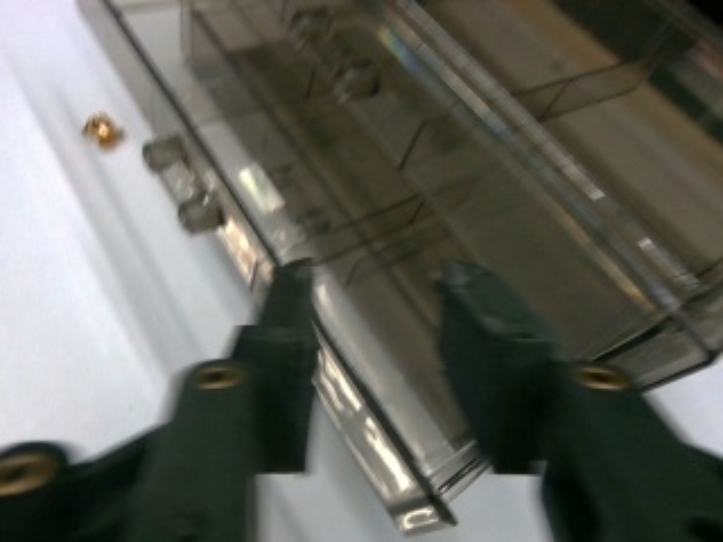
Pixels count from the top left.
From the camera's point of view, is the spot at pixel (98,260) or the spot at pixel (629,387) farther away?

The spot at pixel (98,260).

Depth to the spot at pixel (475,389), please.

3.3 inches.

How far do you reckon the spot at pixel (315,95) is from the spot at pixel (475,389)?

5.0 inches.

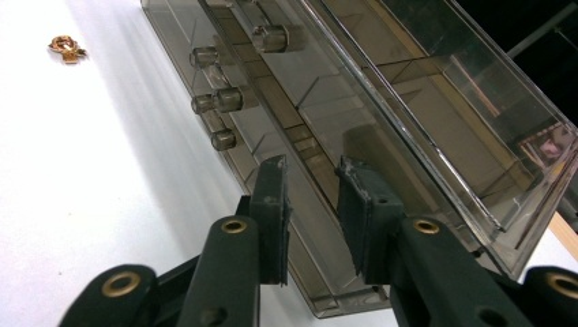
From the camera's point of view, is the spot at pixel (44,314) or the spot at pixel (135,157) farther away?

The spot at pixel (135,157).

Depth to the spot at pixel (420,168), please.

2.8 inches.

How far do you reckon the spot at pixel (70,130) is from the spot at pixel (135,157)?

1.3 inches.

